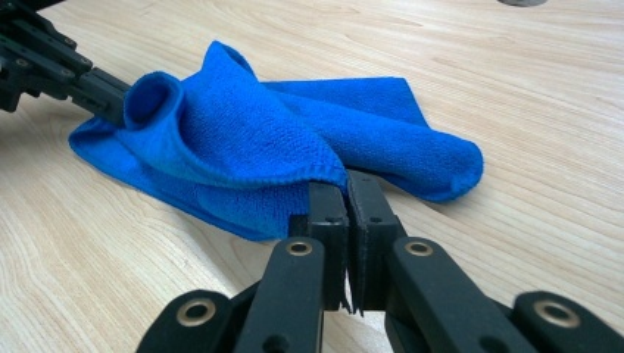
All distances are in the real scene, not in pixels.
what is distance between the point at column 459, row 202 and the point at column 593, row 289
Tell me briefly. Roughly 6.7 cm in a straight line.
How far away does the point at column 420, row 81 sit from the point where this was shot? Tell me briefly. Looks like 25.4 cm.
Depth comparison between the point at column 364, row 159 and the point at column 312, row 61: which is farther? Tell me briefly. Farther: the point at column 312, row 61
I'm checking: the point at column 459, row 202 further than 40 cm from the camera? Return a boolean. False
How far apart are the point at column 420, row 81 and the point at column 574, row 284 in real space, point to point? Tell me briefly. ~17.0 cm
